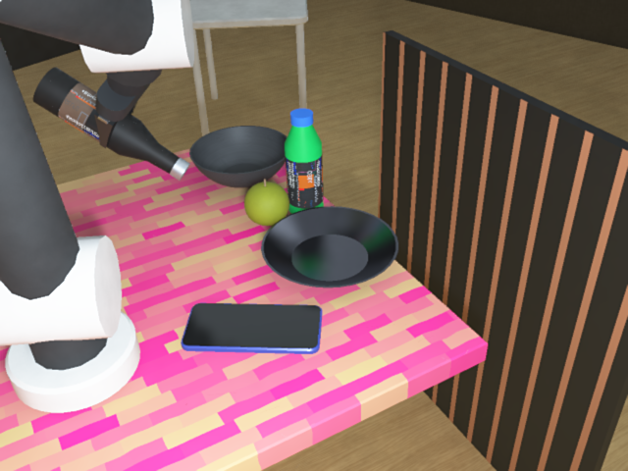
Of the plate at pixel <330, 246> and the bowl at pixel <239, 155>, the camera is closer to the plate.
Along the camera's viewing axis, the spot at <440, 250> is 128.3 cm out.
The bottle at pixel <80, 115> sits 94.1 cm from the camera.
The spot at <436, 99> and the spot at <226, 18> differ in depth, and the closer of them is the spot at <436, 99>.
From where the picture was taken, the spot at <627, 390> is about 98.3 cm away.
